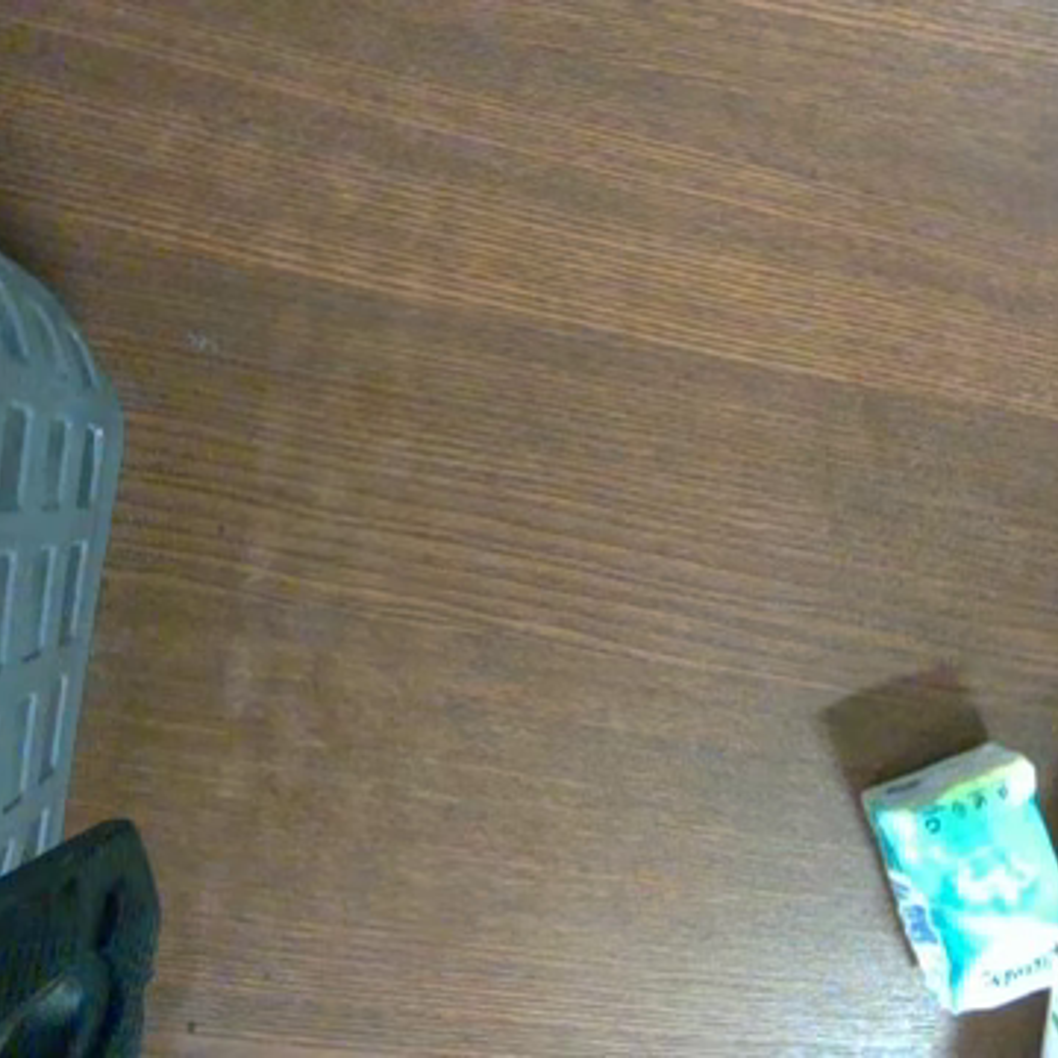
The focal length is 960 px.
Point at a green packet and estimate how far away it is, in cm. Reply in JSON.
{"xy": [997, 930], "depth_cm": 29.7}
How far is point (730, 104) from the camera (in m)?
0.32
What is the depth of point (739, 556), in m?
0.33
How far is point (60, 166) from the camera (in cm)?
30.3
